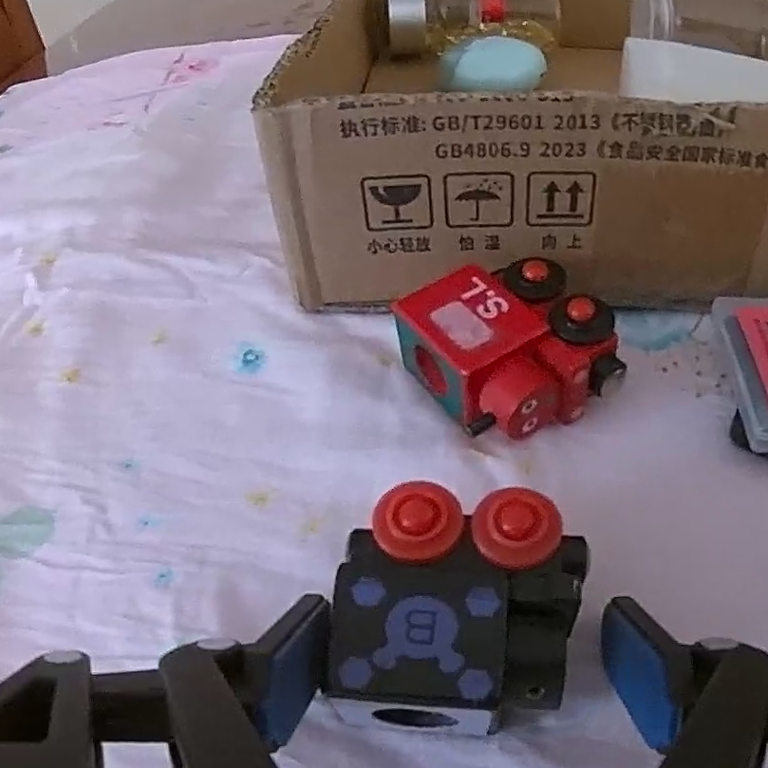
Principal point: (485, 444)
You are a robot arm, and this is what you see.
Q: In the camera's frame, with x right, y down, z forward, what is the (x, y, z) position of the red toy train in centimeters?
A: [1.1, -2.4, 18.2]
